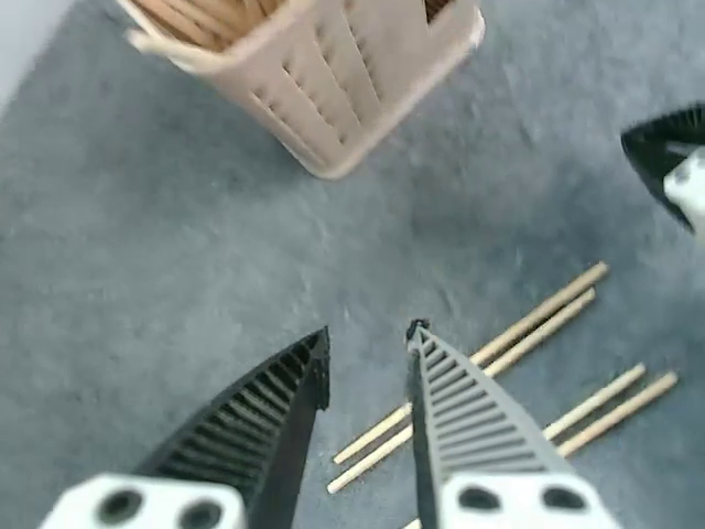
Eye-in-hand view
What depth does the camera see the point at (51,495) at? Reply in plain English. 14.2 inches, roughly.
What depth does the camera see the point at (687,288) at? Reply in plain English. 10.1 inches, roughly.
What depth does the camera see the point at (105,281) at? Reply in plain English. 14.1 inches, roughly.
